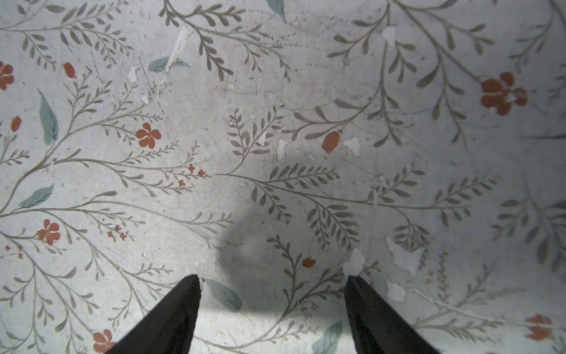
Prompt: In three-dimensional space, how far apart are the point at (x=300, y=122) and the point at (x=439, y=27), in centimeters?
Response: 7.8 cm or so.

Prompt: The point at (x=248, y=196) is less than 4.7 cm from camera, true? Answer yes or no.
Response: no

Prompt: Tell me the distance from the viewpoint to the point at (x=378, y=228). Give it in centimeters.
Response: Around 10.2 cm.

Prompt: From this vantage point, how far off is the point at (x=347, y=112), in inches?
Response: 4.0 in or so.

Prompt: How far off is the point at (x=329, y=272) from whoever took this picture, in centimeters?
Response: Somewhere near 10.6 cm.

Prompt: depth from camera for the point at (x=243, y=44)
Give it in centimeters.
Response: Somewhere near 10.7 cm.

